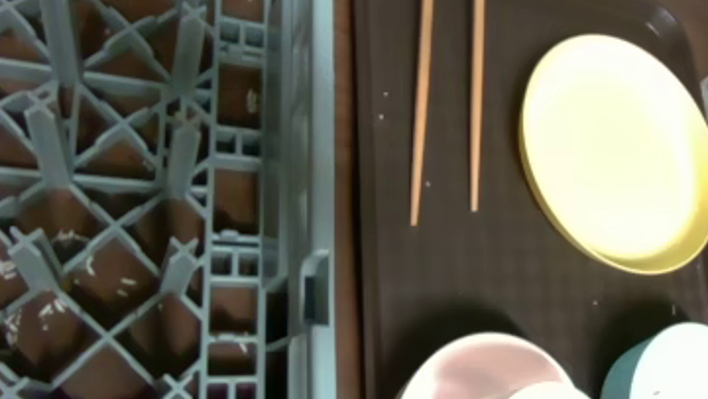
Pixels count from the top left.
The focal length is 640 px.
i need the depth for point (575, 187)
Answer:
about 17.5 inches
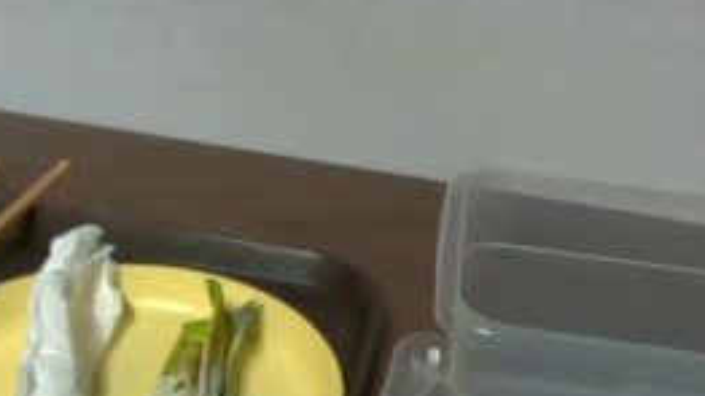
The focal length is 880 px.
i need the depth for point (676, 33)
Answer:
about 21.8 inches
